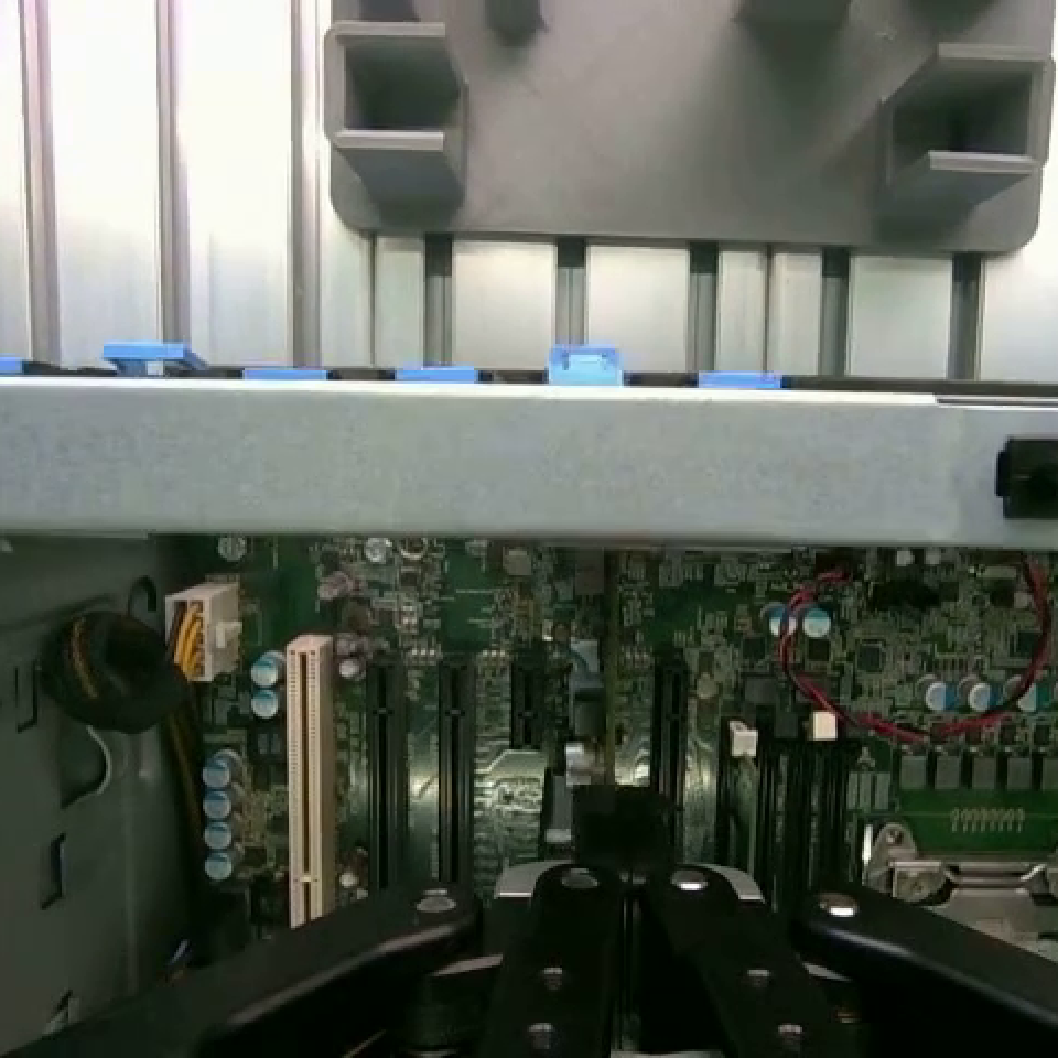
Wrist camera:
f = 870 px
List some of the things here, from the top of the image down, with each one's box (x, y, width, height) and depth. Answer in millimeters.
gray plastic tray: [324, 0, 730, 251]; 250 mm
red wire: [776, 555, 278, 188]; 247 mm
black cable bundle: [40, 611, 150, 123]; 192 mm

